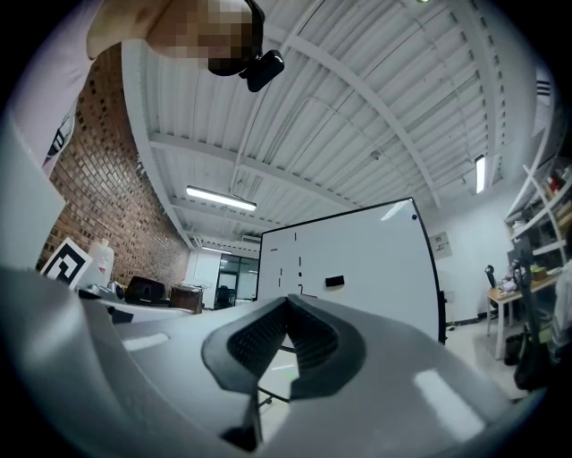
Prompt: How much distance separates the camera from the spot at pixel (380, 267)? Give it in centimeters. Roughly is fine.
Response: Close to 66 centimeters.

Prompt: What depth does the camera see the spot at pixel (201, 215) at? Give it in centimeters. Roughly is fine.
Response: It's 337 centimeters away.

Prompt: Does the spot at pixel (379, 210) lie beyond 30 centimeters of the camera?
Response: Yes

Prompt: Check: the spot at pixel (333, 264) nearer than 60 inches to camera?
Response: Yes

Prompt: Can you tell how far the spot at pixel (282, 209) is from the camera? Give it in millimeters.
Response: Maybe 3236 millimeters.

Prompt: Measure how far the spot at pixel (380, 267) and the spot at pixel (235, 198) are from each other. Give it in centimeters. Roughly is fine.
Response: ~216 centimeters

